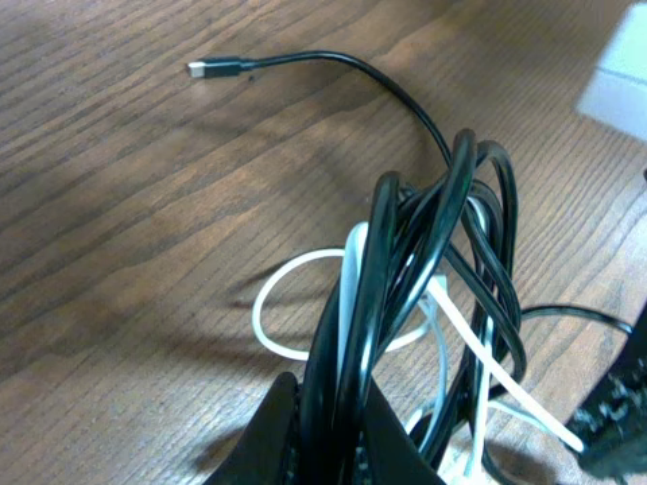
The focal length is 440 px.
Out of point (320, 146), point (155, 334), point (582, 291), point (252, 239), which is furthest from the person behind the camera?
point (582, 291)

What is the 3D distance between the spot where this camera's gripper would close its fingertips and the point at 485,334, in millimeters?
62

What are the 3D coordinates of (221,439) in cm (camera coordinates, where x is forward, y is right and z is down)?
(18.6, -4.3, 8.4)

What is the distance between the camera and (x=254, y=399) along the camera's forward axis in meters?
0.193

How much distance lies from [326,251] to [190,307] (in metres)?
0.070

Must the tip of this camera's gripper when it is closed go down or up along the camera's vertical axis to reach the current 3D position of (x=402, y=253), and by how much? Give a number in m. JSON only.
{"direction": "up", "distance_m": 0.032}

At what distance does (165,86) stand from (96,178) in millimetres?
57

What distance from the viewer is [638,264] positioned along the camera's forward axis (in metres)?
0.277

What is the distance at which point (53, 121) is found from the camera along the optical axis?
197mm

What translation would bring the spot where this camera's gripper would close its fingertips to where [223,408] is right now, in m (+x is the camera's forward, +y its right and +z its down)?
(0.094, -0.043, 0.038)

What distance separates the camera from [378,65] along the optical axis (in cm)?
25.7

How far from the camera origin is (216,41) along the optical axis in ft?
0.756

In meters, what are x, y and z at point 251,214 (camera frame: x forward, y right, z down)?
(0.213, -0.035, -0.013)

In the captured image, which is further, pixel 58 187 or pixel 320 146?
pixel 320 146

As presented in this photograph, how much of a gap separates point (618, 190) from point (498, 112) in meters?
0.099

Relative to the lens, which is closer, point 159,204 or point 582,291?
point 159,204

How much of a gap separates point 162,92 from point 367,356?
189 millimetres

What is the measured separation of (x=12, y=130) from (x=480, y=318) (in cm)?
20.7

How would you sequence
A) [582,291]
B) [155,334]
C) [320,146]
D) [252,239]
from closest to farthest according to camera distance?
[155,334]
[252,239]
[320,146]
[582,291]

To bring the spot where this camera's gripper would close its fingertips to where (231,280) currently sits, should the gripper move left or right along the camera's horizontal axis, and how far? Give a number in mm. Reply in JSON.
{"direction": "left", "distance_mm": 42}

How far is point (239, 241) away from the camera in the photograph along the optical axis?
0.684 ft

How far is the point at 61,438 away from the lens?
0.557ft

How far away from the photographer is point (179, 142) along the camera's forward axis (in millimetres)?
212

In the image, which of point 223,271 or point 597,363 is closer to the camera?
point 223,271

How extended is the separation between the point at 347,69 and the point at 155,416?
7.98 inches

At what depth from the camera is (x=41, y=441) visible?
0.551ft

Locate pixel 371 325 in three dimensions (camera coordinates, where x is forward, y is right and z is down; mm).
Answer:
(77, 8, 15)
